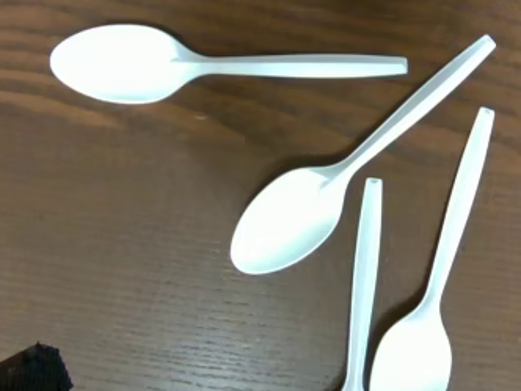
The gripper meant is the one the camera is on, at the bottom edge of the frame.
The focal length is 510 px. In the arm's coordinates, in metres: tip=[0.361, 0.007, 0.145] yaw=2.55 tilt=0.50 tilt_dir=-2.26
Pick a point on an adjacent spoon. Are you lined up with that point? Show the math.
Adjacent spoon: at (411, 368)
Going straight down, the gripper lands at: (280, 277)
Error right in the picture ≈ 0.063 m
Error up in the picture ≈ -0.043 m
Picture right, in the arm's axes = (cos(yaw), sin(yaw)) = (cos(2.55), sin(2.55)) = (-0.830, 0.558)
Picture up, in the arm's axes = (-sin(yaw), cos(yaw)) = (-0.558, -0.830)
Move = error right × picture right + error up × picture up = 0.063 × (-0.830, 0.558) + (-0.043) × (-0.558, -0.830) = (-0.028, 0.071) m
Goal = tip + move = (0.361, 0.007) + (-0.028, 0.071) = (0.333, 0.078) m
Distance to move = √((-0.028)² + 0.071²) = 0.076 m
Lined up (within 0.02 m)? 0.076 ≥ 0.02, so no
